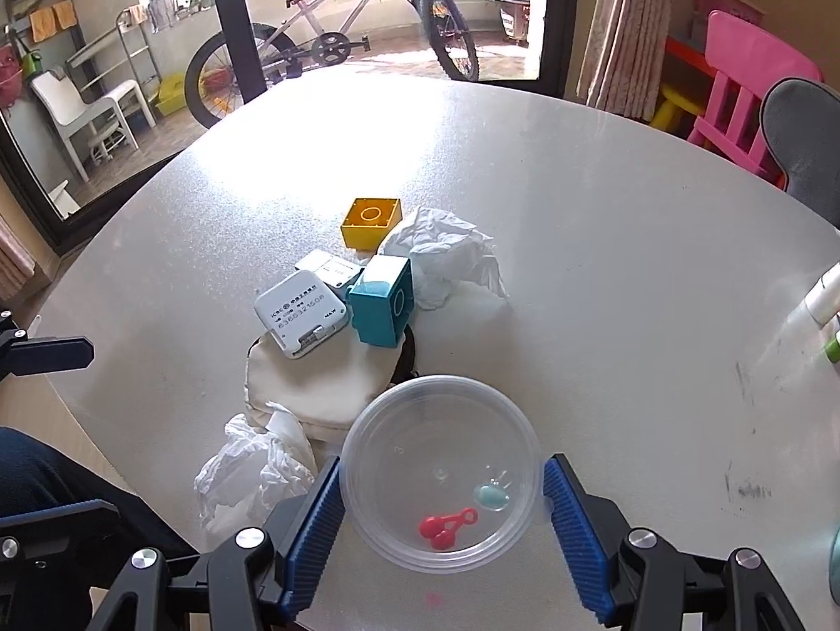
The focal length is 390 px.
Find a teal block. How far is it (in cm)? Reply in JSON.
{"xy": [379, 299], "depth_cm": 16.2}
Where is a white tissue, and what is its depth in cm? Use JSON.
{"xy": [445, 249], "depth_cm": 19.1}
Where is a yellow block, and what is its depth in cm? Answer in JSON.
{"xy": [368, 220], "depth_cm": 22.6}
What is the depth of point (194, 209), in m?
0.287
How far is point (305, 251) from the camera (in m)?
0.244
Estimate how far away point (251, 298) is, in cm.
22.6
